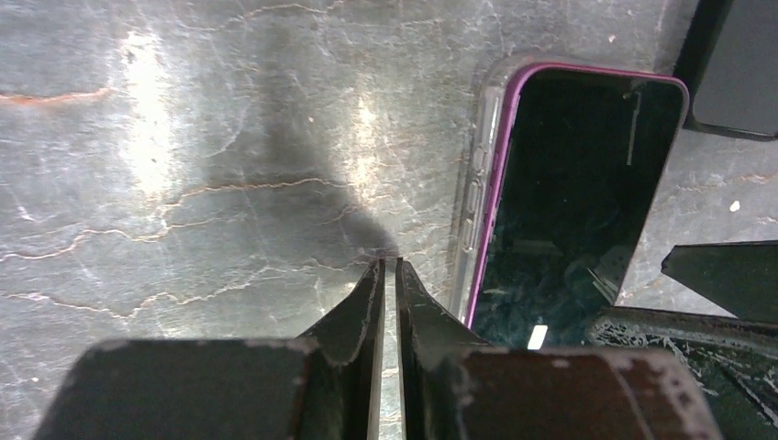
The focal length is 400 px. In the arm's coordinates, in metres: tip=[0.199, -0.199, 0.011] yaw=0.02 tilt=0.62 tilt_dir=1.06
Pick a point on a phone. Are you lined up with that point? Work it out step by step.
Phone: at (579, 123)
Spot straight below the gripper: (387, 265)
Offset right in the picture ≈ 0.064 m
Offset up in the picture ≈ 0.054 m
Picture right, in the arm's axes = (cos(yaw), sin(yaw)) = (cos(0.02), sin(0.02)) = (1.000, 0.020)
Picture up, in the arm's axes = (-sin(yaw), cos(yaw)) = (-0.020, 1.000)
Move = offset right × picture right + offset up × picture up = 0.064 × (1.000, 0.020) + 0.054 × (-0.020, 1.000) = (0.063, 0.055) m
Target = tip + move = (0.199, -0.199) + (0.063, 0.055) = (0.262, -0.144) m
Distance to move = √(0.063² + 0.055²) = 0.084 m
Lined up (within 0.02 m)? 0.084 ≥ 0.02, so no
